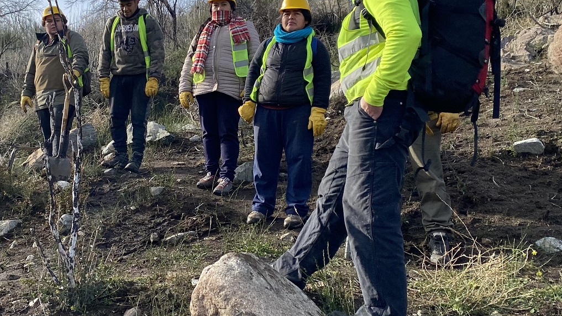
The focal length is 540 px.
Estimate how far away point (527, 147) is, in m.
4.910
